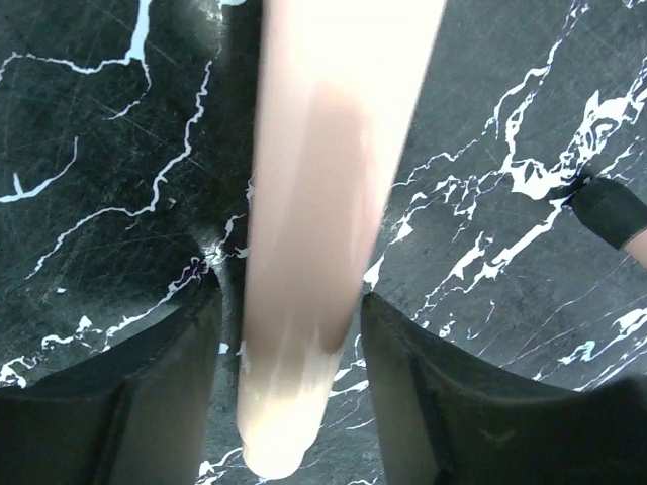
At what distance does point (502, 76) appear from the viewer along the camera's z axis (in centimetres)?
14.4

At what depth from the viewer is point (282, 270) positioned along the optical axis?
0.398ft

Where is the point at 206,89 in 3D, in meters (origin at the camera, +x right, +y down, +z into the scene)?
(-0.031, -0.041, 0.114)

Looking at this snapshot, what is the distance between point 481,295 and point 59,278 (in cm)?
16.6

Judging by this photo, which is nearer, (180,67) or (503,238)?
(180,67)

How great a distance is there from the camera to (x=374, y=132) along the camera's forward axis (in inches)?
4.05

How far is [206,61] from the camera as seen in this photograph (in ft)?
0.36

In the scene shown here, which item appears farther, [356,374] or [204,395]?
[356,374]

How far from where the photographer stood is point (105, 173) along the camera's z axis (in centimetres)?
11.5

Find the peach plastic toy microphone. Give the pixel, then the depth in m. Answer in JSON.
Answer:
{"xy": [320, 202], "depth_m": 0.110}

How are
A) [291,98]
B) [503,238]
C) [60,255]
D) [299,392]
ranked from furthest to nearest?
[503,238] > [299,392] > [60,255] > [291,98]

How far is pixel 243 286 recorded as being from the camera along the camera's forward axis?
0.15 metres

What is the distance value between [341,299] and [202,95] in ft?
0.23

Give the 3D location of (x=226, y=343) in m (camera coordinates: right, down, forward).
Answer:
(-0.036, 0.038, 0.161)

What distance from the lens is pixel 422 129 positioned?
143 mm

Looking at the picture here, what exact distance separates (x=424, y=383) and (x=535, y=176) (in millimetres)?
122

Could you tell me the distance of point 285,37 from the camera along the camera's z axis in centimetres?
9.3
